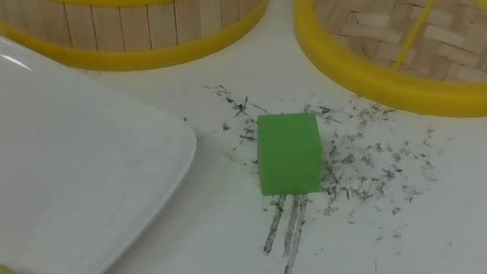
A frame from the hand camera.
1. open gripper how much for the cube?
Around 3.6 centimeters.
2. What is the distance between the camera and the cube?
Around 43.8 centimeters.
